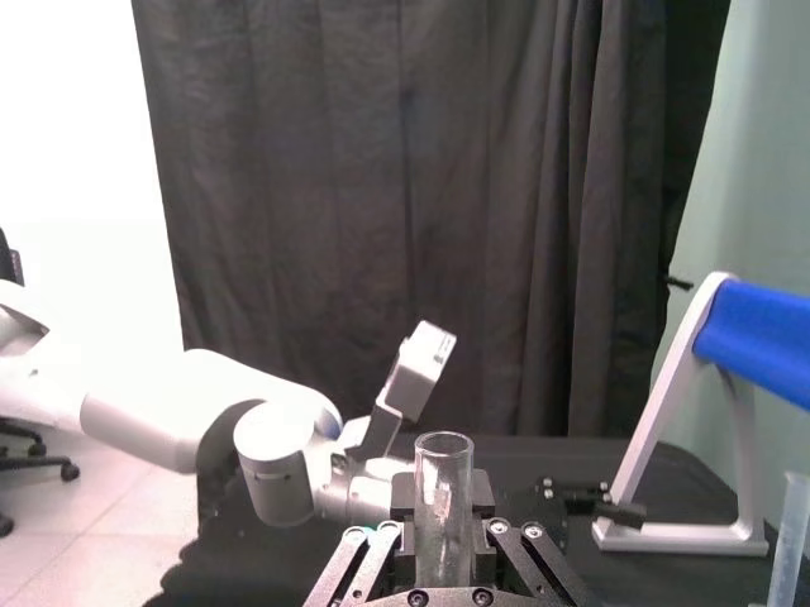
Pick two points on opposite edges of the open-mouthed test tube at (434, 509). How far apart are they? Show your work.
Actual size: about 1.7 cm
Opposite edges: (414, 509), (471, 509)
Apparent size = 471 - 414 = 57 px
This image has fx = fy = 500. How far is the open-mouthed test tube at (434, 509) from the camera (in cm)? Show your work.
Distance from the camera = focal length * actual size / apparent size = 500 * 1.7 / 57 = 14.9 cm
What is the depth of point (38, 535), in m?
1.49
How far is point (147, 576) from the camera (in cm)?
132.6
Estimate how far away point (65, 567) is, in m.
1.36
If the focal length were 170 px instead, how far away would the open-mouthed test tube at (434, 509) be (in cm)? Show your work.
Distance from the camera = focal length * actual size / apparent size = 170 * 1.7 / 57 = 5.1 cm
